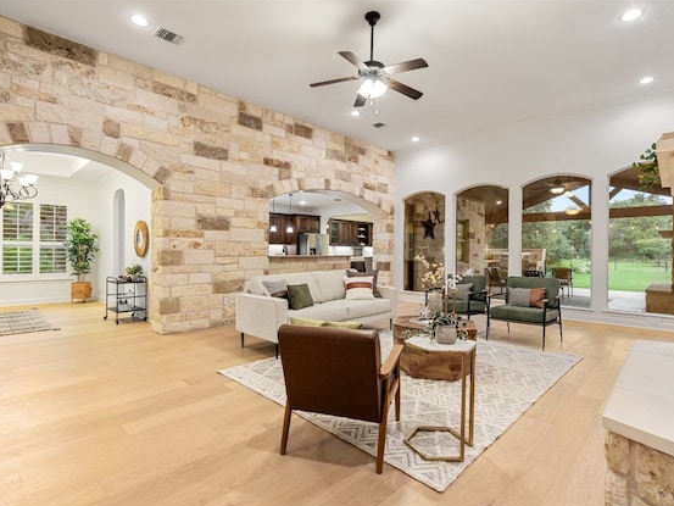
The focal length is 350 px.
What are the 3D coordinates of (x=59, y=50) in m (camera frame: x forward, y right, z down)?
(4.19, -3.19, -2.33)

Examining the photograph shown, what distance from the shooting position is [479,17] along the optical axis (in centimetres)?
355

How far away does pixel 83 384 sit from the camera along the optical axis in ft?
10.8

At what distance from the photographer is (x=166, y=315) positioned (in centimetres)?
500

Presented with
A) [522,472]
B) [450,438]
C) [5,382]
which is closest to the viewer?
[522,472]

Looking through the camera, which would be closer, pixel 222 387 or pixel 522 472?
pixel 522 472

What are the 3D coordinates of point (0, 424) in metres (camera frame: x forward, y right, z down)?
(2.58, -2.38, 1.22)

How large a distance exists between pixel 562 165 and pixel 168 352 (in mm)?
6885

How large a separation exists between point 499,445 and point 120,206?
8.89 meters

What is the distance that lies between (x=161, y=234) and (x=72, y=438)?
10.1 ft

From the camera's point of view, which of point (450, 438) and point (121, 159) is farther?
point (121, 159)

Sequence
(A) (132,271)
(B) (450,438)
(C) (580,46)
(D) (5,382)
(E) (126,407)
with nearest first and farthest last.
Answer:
(B) (450,438)
(E) (126,407)
(D) (5,382)
(C) (580,46)
(A) (132,271)

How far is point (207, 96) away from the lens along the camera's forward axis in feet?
17.8

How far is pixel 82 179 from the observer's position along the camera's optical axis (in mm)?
8899

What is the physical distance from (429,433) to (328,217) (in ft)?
36.8

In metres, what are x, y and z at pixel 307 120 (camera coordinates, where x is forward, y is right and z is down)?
(6.66, -0.54, -2.51)

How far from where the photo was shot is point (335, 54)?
4.40 metres

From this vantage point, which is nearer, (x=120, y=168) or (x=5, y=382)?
(x=5, y=382)

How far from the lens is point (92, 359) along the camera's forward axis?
4.06 m

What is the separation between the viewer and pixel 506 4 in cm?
333

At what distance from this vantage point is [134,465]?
6.82 feet

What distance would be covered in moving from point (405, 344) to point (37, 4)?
484cm

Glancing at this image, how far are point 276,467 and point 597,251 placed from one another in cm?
617
